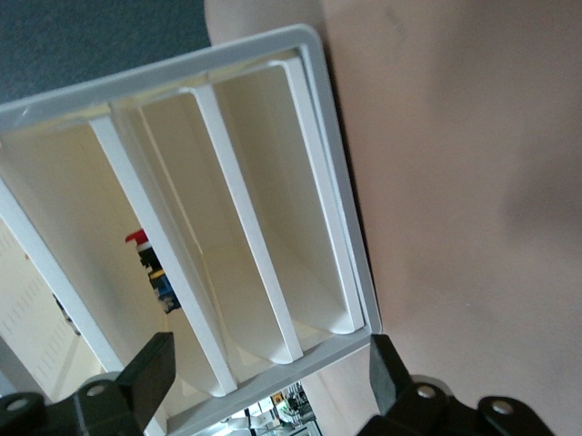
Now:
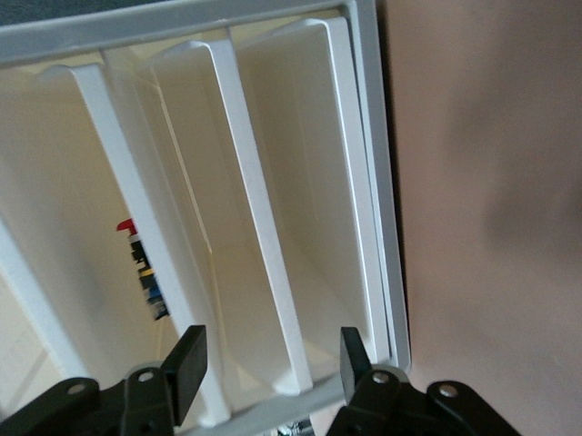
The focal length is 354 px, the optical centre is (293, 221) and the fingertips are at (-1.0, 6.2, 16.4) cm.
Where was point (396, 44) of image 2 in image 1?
[341, 76]
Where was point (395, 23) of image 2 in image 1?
[338, 60]
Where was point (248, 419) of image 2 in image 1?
[252, 387]
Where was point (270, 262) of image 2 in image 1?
[258, 255]
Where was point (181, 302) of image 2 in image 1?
[189, 295]
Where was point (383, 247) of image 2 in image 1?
[348, 233]
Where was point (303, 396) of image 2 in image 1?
[296, 364]
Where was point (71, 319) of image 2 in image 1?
[101, 317]
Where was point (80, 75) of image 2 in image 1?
[96, 125]
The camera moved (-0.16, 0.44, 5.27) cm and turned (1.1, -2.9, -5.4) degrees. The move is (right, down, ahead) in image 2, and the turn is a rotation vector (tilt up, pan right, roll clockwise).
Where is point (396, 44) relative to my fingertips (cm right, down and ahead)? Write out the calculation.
Match in image 1: (341, 76)
Lens distortion: small
Without the rotation = (341, 76) rotated by (-1.1, 2.9, 5.4) degrees = (372, 89)
Parallax in y = 89 − 44 = 45 px
Pixels from centre = 89 − 221 = -132 px
Depth = (focal length × move down − pixels from centre × move ahead) / parallax = (354 × 0.44 − (-132) × 5.27) / 45 = (155.76 − (-695.64)) / 45 = 851.4 / 45 = 18.9 cm
Right of the camera ≈ 5.6 cm
Down from the camera ≈ -9.6 cm
From the fingertips = (right, down, depth) − fingertips = (5.6, -9.6, 18.9) − (-1.0, 6.2, 16.4) = (6.6, -15.8, 2.5) cm
Is that point where the fingertips would close? no
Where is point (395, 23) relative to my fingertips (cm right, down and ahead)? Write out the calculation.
Match in image 1: (338, 60)
Lens distortion: small
Without the rotation = (338, 60) rotated by (-1.1, 2.9, 5.4) degrees = (371, 73)
Parallax in y = 73 − 23 = 50 px
Pixels from centre = 73 − 221 = -148 px
Depth = (focal length × move down − pixels from centre × move ahead) / parallax = (354 × 0.44 − (-148) × 5.27) / 50 = (155.76 − (-779.96)) / 50 = 935.72 / 50 = 18.7 cm
Right of the camera = (x − centre x) × depth / focal length = (395 − 293) × 18.7 / 354 = 5.4 cm
Down from the camera = (y − centre y) × depth / focal length = (23 − 221) × 18.7 / 354 = -10.5 cm
From the fingertips = (right, down, depth) − fingertips = (5.4, -10.5, 18.7) − (-1.0, 6.2, 16.4) = (6.4, -16.7, 2.3) cm
Is that point where the fingertips would close? no
